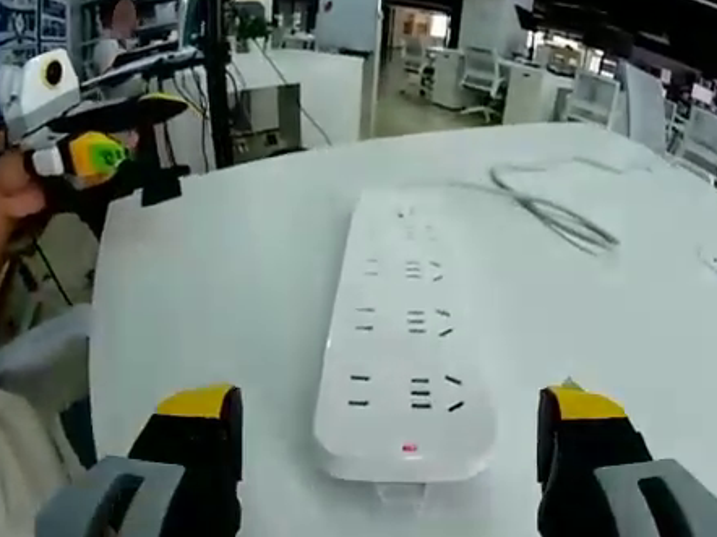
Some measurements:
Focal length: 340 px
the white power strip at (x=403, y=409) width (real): 70 mm
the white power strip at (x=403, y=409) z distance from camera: 121 mm
